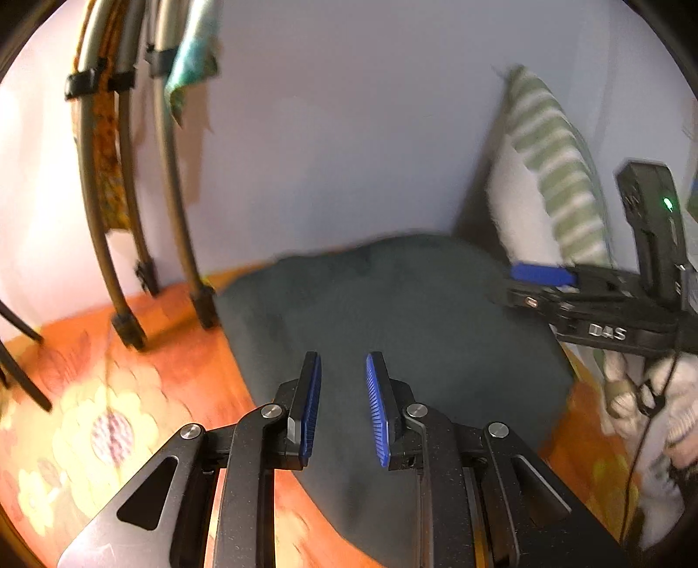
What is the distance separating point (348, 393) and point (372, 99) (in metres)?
0.333

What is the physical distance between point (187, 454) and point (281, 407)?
3.5 centimetres

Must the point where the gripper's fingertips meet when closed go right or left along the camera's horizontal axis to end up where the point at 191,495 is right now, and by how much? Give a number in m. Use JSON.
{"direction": "left", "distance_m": 0.036}

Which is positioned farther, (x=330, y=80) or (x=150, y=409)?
(x=330, y=80)

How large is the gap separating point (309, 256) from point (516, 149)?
1.330 feet

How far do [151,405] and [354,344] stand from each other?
19.4 centimetres

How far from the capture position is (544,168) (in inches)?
13.26

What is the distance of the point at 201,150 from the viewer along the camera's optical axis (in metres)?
0.224

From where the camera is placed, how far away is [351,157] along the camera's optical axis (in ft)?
1.080

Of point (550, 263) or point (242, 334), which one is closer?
point (242, 334)

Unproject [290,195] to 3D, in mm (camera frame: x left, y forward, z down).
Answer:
(67, 322, -119)

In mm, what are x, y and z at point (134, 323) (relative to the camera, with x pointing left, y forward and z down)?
(197, 194, 33)

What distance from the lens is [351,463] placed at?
141 millimetres

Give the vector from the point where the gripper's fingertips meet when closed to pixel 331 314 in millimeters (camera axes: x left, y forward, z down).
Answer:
(9, 93, -13)

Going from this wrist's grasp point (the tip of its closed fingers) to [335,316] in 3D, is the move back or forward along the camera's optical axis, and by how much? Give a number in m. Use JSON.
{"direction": "forward", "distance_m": 0.092}

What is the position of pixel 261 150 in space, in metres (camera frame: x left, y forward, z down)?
(0.092, 0.260, -0.155)

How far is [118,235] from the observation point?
21.7 cm

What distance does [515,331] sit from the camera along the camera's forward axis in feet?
0.635

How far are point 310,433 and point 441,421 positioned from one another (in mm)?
41

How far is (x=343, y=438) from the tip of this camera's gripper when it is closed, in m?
0.065

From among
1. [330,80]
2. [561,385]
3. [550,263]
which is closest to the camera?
[561,385]

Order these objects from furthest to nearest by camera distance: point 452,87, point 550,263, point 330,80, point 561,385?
point 550,263 → point 452,87 → point 330,80 → point 561,385

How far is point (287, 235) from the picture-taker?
0.359m

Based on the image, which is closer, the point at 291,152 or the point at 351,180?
the point at 291,152

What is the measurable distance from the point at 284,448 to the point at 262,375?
126 mm

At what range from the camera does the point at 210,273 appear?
0.322m

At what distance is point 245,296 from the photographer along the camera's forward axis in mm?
225
